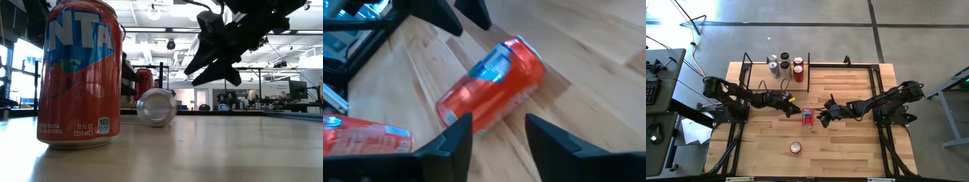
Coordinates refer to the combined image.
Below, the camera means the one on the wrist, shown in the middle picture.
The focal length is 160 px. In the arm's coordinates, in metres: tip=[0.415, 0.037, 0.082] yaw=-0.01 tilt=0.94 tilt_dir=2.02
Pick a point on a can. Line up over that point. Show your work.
Can: at (492, 86)
Where the gripper would land: (538, 139)
Offset right in the image: about -0.021 m
Offset up in the image: about 0.041 m
Image right, in the arm's axes = (cos(yaw), sin(yaw)) = (cos(-0.01), sin(-0.01)) = (1.000, -0.010)
Image up, in the arm's axes = (-sin(yaw), cos(yaw)) = (0.010, 1.000)
Move = offset right * image right + offset up * image up = -0.021 * (1.000, -0.010) + 0.041 * (0.010, 1.000) = (-0.021, 0.041) m
Target = tip + move = (0.415, 0.037) + (-0.021, 0.041) = (0.394, 0.078) m
Distance to move = sqrt((-0.021)^2 + 0.041^2) = 0.046 m
Lined up before the move (within 0.02 m)? 0.046 >= 0.02, so no
